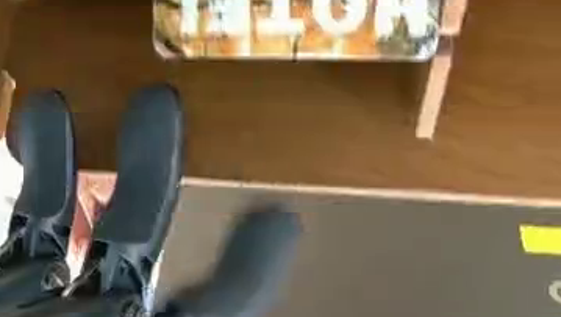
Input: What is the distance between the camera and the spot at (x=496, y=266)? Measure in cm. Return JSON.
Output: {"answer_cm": 29.4}
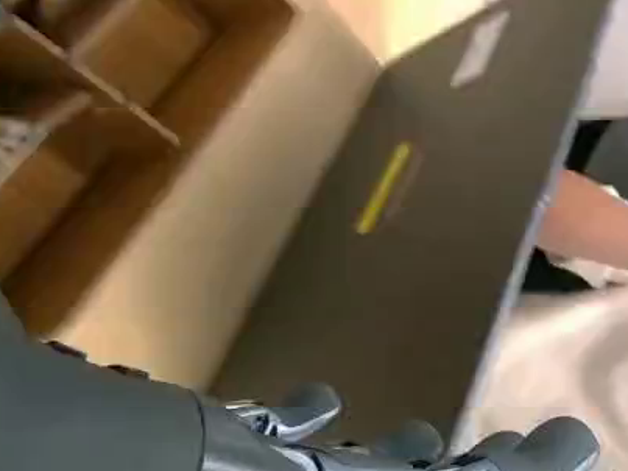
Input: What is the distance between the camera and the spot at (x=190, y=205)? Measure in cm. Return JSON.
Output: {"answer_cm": 46.6}
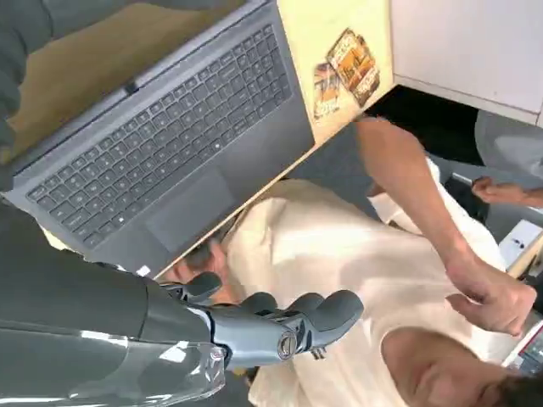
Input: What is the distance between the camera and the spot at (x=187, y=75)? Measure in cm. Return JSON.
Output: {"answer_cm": 41.8}
